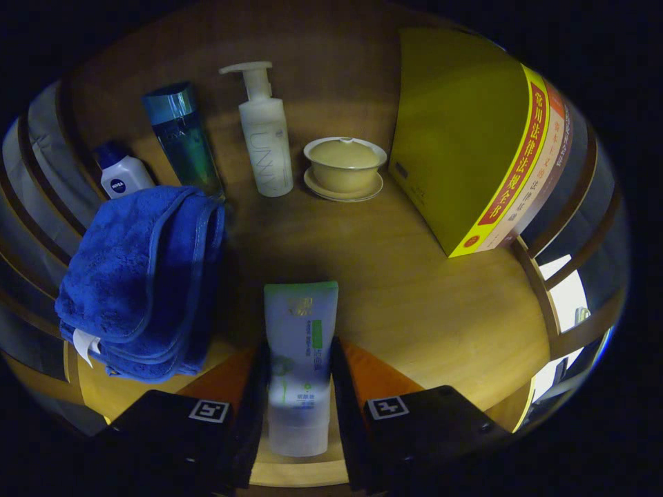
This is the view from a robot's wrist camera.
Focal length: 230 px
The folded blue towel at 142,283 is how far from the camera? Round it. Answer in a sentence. The distance between the lens and the folded blue towel at 142,283 is 10 centimeters.
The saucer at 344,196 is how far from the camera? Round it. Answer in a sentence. The distance between the lens and the saucer at 344,196 is 27 centimeters.
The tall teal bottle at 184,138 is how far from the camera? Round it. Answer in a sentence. The distance between the lens and the tall teal bottle at 184,138 is 18 centimeters.
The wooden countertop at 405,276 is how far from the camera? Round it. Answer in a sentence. The distance between the lens and the wooden countertop at 405,276 is 21 centimeters.
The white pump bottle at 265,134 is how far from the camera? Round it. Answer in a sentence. The distance between the lens and the white pump bottle at 265,134 is 20 centimeters.
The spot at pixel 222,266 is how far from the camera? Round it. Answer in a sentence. The distance between the lens and the spot at pixel 222,266 is 21 centimeters.
